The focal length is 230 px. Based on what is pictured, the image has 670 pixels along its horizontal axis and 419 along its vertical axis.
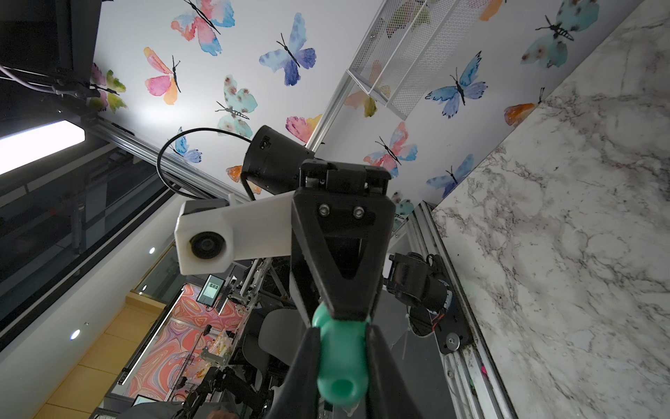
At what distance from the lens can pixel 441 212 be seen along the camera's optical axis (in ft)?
2.120

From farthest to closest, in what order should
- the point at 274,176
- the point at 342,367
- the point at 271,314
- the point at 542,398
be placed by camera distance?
the point at 271,314 → the point at 542,398 → the point at 274,176 → the point at 342,367

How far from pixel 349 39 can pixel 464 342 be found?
0.628 meters

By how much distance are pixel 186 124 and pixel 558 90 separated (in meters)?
0.882

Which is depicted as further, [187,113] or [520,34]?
[187,113]

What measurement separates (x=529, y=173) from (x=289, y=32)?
58.6 centimetres

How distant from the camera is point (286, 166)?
204 mm

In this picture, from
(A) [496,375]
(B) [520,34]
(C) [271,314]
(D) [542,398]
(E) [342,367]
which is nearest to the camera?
(E) [342,367]

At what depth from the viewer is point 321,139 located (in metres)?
0.599

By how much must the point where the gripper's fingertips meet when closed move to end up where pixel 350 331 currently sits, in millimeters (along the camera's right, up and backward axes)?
(4, 9, 10)

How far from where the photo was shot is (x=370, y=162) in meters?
0.688

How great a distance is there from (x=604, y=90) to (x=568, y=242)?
0.271 m

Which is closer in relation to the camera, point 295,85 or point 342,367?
point 342,367

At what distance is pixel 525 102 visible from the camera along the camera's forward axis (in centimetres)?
57.9

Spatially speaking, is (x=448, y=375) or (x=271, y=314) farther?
(x=271, y=314)

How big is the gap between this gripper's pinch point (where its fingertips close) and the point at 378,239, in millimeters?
51

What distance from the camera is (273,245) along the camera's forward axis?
16.1cm

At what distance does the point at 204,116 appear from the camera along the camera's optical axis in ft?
2.057

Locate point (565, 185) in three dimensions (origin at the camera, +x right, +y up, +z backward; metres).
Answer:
(0.390, 0.036, -0.399)

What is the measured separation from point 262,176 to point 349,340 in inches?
6.05

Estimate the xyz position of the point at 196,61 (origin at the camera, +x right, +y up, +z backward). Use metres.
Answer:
(-0.342, 0.331, -0.568)

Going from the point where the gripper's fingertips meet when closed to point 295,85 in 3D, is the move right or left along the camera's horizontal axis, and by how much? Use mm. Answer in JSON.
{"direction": "left", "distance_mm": 105}

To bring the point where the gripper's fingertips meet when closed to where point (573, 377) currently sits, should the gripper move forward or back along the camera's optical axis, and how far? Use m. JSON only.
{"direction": "forward", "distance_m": 0.199}

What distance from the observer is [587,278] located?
0.323 metres

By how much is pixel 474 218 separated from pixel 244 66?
64.5cm

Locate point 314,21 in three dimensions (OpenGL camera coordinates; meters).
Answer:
(-0.050, 0.388, -0.524)

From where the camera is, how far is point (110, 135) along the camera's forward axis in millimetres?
612
